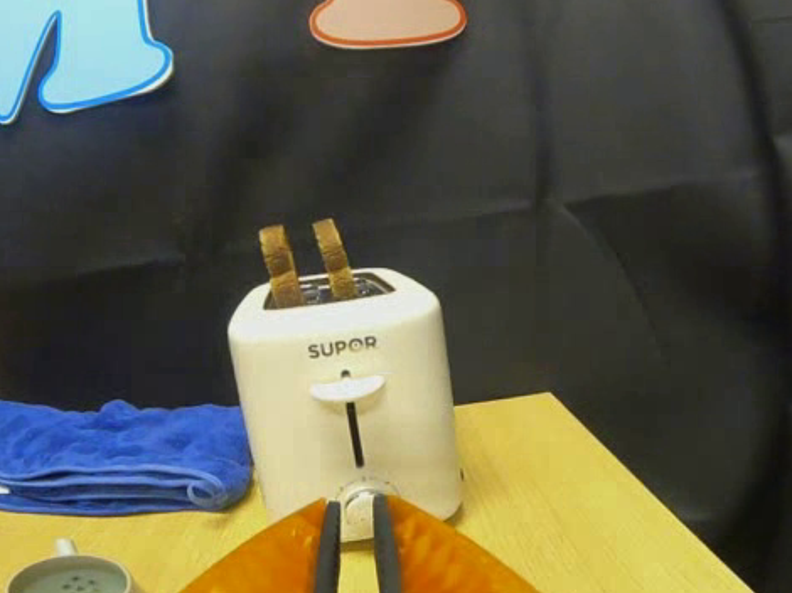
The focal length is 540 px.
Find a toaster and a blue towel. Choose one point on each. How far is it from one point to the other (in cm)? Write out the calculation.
Toaster: at (342, 373), depth ≈ 27.6 cm
Blue towel: at (21, 457), depth ≈ 38.5 cm
Difference across the image ≈ 31.5 cm
Depth difference = 38.5 − 27.6 = 10.9 cm
Straight-line distance = √(difference across the image² + depth difference²) = √(31.5² + 10.9²) = 33.3 cm
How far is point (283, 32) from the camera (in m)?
0.485
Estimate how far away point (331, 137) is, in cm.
50.3
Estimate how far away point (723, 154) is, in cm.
39.4
